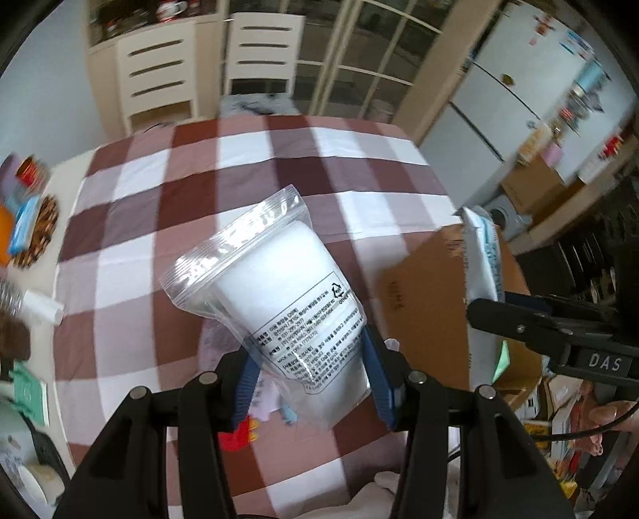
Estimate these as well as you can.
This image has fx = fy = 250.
<question>For this image, determine the depth of the zip bag near column 276, row 304.</question>
<answer>0.11 m.</answer>
<question>How far off is the surface at column 136, row 214 from whoever took this picture?</question>
<answer>0.30 m.</answer>
<question>How much deeper does the checked tablecloth near column 240, row 176 sit in the image than the cardboard box near column 431, row 288?</question>
<answer>0.13 m.</answer>
